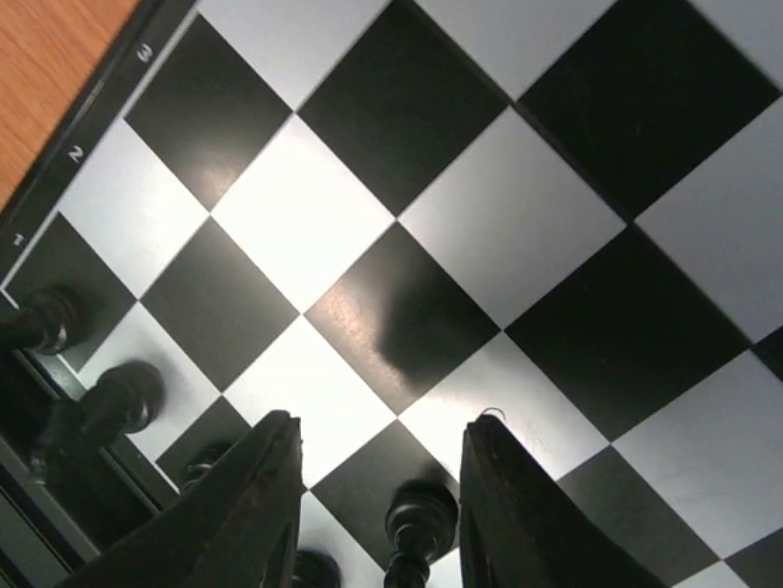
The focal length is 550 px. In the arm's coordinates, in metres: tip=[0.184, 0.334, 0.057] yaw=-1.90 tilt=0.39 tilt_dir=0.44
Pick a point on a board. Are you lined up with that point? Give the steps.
Board: pixel (394, 179)
Where the gripper would land: (420, 384)
Offset right in the picture ≈ -0.007 m
Offset up in the picture ≈ 0.044 m
Picture right, in the arm's axes = (cos(yaw), sin(yaw)) = (cos(-1.90), sin(-1.90)) = (-0.323, -0.946)
Picture up, in the arm's axes = (-sin(yaw), cos(yaw)) = (0.946, -0.323)
Move = offset right × picture right + offset up × picture up = -0.007 × (-0.323, -0.946) + 0.044 × (0.946, -0.323) = (0.044, -0.008) m
New position = tip + move = (0.184, 0.334) + (0.044, -0.008) = (0.228, 0.326) m
Length of the move = √(0.044² + (-0.008)²) = 0.045 m
Lined up (within 0.02 m)? 0.045 ≥ 0.02, so no
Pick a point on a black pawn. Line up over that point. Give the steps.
Black pawn: pixel (422, 518)
Where the gripper would land: (420, 384)
Offset right in the picture ≈ 0.001 m
Offset up in the picture ≈ -0.030 m
Picture right, in the arm's axes = (cos(yaw), sin(yaw)) = (cos(-1.90), sin(-1.90)) = (-0.323, -0.946)
Picture up, in the arm's axes = (-sin(yaw), cos(yaw)) = (0.946, -0.323)
Move = offset right × picture right + offset up × picture up = 0.001 × (-0.323, -0.946) + (-0.030) × (0.946, -0.323) = (-0.029, 0.009) m
New position = tip + move = (0.184, 0.334) + (-0.029, 0.009) = (0.155, 0.343) m
Length of the move = √((-0.029)² + 0.009²) = 0.030 m
Already lined up (within 0.02 m)? 0.030 ≥ 0.02, so no
